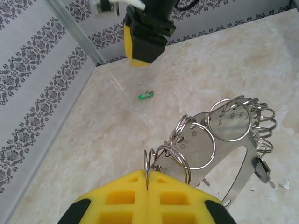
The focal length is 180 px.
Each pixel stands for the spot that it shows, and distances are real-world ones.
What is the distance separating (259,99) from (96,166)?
1.283ft

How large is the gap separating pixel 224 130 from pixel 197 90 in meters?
0.357

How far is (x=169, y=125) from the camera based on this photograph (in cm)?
42.6

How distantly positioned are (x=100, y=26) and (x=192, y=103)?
53.5cm

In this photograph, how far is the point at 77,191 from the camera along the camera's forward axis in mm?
430

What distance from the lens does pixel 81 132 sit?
1.851ft

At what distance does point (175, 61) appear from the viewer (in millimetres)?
569

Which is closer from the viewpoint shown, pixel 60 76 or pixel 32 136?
pixel 32 136

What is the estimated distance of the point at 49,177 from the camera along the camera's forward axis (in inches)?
19.92

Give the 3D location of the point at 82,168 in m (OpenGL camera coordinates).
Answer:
(-0.163, -0.141, -0.468)

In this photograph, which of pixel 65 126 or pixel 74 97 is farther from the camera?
pixel 74 97

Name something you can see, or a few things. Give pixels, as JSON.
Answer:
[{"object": "tiny black-headed key", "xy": [261, 169]}]

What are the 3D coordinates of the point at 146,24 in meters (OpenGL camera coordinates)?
(0.000, 0.132, -0.269)

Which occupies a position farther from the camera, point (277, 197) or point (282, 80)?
point (282, 80)

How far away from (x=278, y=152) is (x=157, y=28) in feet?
0.894

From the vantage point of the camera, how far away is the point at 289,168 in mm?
271

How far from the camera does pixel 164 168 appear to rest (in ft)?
0.338

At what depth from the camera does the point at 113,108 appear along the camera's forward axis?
56.7 cm
